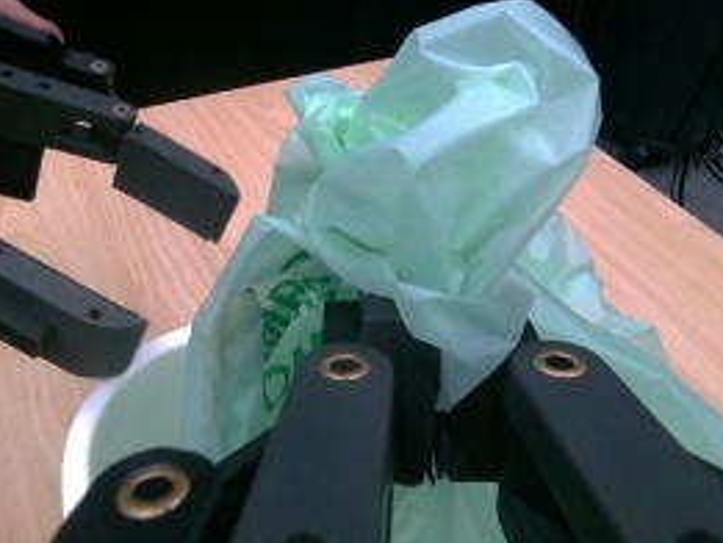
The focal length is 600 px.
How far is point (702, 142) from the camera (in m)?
1.638
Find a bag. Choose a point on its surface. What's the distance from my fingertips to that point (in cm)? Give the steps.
Where the fingertips would meet: pixel (406, 253), depth ≈ 11.2 cm
Bag: pixel (430, 164), depth ≈ 8.4 cm
Ahead = object depth − fingertip depth = 8.4 − 11.2 = -2.8 cm
Right of the fingertips ≈ 0.1 cm
Down from the fingertips ≈ -1.4 cm
Distance = √(ahead² + right² + down²) = √((-2.8)² + 0.1² + (-1.4)²) = 3.1 cm
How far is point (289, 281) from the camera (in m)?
0.108
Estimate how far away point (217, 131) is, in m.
0.500
